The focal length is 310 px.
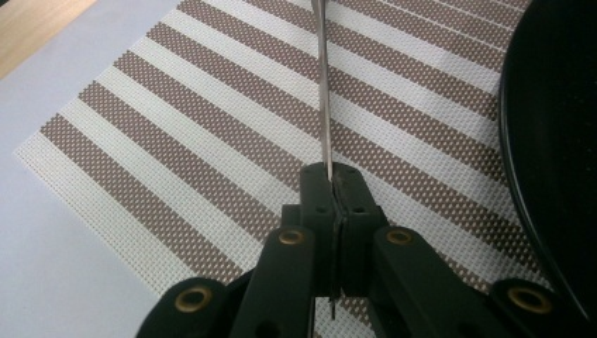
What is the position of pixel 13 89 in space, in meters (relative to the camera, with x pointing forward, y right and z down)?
(0.154, -0.145, -0.041)

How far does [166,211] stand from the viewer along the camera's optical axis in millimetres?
120

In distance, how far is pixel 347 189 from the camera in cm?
8.4

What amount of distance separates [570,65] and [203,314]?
0.142 m

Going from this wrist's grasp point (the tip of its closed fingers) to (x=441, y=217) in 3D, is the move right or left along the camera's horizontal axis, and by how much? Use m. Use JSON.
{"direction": "right", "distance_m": 0.041}

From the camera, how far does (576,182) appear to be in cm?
9.6

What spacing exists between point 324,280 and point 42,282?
0.364ft

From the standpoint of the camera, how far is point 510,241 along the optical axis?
102 millimetres

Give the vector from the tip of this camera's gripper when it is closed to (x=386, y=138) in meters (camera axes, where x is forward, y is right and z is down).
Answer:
(0.008, 0.025, -0.020)

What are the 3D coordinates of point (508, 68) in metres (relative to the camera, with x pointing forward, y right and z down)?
(0.096, 0.067, -0.032)

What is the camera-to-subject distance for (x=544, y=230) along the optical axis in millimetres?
78

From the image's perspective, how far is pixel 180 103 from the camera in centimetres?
13.9

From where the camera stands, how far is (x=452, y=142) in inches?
4.63

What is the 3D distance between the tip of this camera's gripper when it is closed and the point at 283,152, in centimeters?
2.3

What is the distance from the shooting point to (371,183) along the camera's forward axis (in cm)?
11.5

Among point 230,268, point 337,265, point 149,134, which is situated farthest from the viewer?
point 149,134

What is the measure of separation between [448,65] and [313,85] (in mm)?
59

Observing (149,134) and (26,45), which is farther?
(26,45)

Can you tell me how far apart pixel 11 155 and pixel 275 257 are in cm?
15.0

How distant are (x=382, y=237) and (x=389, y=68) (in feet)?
0.299

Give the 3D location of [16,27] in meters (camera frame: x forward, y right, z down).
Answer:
(0.203, -0.189, -0.095)

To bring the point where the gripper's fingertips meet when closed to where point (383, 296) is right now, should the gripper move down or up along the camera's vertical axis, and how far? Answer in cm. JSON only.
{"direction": "down", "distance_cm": 2.0}

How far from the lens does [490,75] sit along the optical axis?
0.127 m

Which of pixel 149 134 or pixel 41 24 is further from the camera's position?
pixel 41 24

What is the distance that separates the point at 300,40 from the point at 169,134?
0.075m

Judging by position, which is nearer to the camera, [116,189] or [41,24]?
[116,189]

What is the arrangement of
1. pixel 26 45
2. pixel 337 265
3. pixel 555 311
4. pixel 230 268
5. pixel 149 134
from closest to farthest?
pixel 555 311
pixel 337 265
pixel 230 268
pixel 149 134
pixel 26 45
